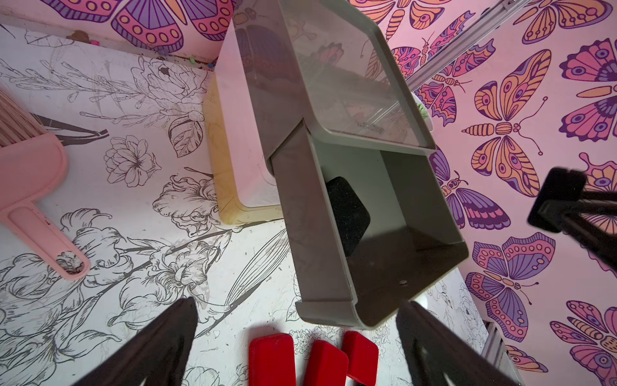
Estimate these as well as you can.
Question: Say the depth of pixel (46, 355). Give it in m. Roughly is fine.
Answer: 0.18

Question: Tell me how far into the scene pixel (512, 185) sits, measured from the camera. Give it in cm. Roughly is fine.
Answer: 57

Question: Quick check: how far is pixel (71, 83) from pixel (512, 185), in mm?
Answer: 897

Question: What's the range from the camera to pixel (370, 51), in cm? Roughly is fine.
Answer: 28

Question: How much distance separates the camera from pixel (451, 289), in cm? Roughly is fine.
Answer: 57

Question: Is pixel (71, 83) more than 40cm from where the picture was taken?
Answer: no

